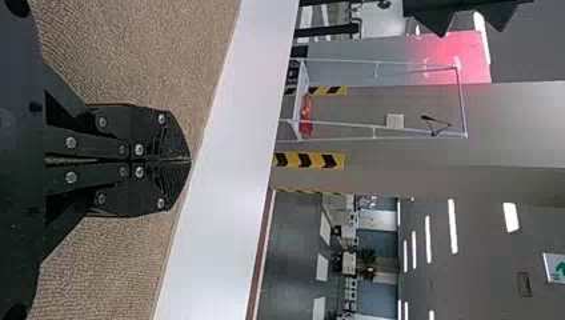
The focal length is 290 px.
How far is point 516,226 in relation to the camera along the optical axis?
3.367 meters

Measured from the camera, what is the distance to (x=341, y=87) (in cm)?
244.0

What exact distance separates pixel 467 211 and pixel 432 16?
170.61 inches

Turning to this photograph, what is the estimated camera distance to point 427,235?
8.196 m

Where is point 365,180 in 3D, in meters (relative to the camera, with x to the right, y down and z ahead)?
(0.660, 0.183, 2.421)

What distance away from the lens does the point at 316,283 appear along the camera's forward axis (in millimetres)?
6276

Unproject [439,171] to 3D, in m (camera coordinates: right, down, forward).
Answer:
(1.096, 0.090, 2.072)

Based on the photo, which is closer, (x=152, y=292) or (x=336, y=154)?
(x=152, y=292)

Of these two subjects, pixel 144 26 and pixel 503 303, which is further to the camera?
pixel 503 303

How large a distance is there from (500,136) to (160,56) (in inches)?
91.27

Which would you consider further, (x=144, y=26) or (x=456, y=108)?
(x=456, y=108)

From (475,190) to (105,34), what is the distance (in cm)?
268.1

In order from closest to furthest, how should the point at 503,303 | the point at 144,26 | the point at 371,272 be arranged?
the point at 144,26 → the point at 503,303 → the point at 371,272

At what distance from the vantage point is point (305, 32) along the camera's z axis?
2.125m

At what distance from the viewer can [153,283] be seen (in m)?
0.221

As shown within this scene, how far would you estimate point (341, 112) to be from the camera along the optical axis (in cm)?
234.5

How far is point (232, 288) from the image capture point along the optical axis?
0.377m

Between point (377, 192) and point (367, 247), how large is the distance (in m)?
13.215

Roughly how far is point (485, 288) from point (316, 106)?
395.4cm

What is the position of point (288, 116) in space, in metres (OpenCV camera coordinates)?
(0.014, -0.356, 2.455)

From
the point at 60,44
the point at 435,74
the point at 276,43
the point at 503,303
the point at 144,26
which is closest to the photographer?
the point at 60,44

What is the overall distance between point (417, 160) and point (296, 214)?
2.601 meters

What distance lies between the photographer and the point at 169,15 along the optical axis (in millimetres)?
223
